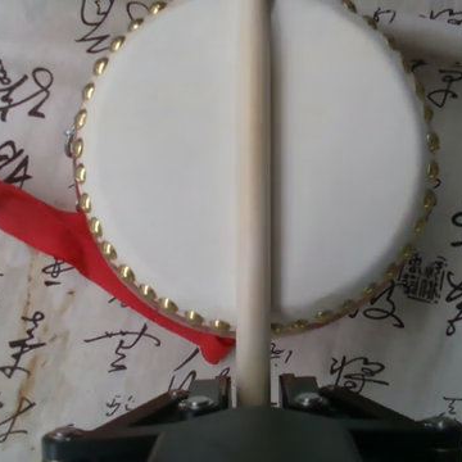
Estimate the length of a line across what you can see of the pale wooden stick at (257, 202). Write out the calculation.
Physical span ≈ 1.4 cm
Opposite edges: (238, 202), (270, 202)
Span in the image = 270 − 238 = 32 px
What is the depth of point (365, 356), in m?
0.365
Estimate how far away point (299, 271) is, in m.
0.251
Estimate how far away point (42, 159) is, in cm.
35.7
